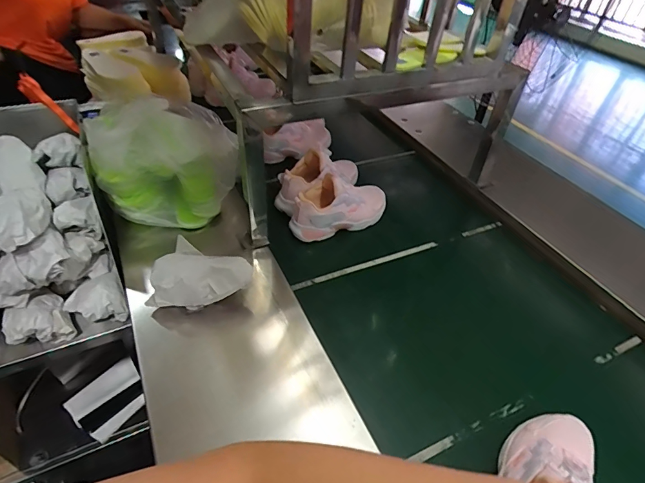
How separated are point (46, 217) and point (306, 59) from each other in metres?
0.45

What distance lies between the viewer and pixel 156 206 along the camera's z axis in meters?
0.76

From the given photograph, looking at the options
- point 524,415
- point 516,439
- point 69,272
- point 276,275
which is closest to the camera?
point 516,439

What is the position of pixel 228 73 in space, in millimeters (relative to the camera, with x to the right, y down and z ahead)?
(-175, -314, 746)

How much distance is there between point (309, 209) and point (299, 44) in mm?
297

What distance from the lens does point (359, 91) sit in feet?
1.99

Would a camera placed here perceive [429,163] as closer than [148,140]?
No

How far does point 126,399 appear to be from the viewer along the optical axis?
0.89 meters

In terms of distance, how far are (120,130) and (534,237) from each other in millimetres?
815

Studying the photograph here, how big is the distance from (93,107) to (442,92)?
30.41 inches

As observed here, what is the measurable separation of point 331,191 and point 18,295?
1.699 feet

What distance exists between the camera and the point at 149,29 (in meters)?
1.41

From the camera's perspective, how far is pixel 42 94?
0.77 meters

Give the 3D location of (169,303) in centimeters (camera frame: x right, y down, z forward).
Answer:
(-22.2, 8.9, 58.2)

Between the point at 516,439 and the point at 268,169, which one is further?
the point at 268,169

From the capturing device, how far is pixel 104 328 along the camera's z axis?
62.7cm

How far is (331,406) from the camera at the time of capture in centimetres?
50.7

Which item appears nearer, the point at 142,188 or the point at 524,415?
the point at 524,415

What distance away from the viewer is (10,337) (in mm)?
557

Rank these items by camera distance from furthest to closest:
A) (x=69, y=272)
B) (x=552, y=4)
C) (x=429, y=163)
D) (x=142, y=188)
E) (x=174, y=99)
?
(x=552, y=4), (x=429, y=163), (x=174, y=99), (x=142, y=188), (x=69, y=272)

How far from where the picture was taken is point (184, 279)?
581mm

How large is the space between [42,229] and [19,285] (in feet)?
0.29

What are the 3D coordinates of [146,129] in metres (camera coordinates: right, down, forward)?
(-0.295, -0.187, 0.670)
